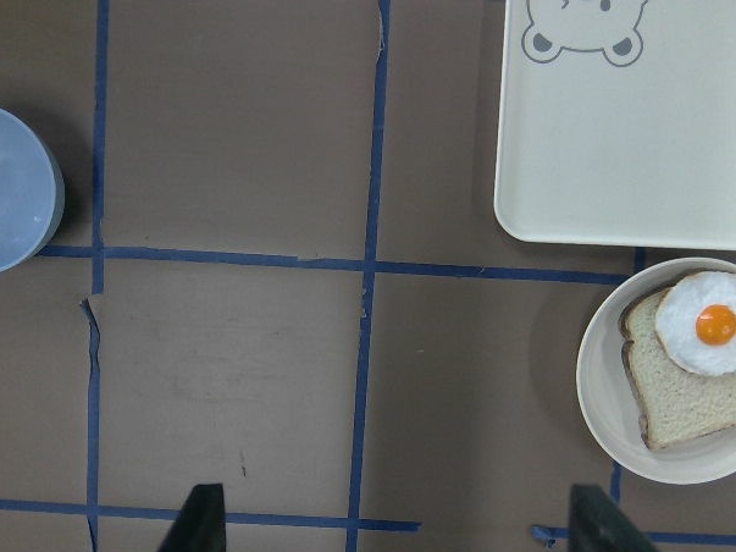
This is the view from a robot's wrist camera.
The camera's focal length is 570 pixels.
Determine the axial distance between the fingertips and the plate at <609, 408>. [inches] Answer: Something like 13.4 inches.
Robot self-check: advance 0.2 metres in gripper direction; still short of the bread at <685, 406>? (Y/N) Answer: Y.
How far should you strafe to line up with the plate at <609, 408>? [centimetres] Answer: 21.9 centimetres to the right, more or less.
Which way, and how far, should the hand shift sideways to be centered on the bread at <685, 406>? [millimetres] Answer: Close to 279 millimetres to the right.
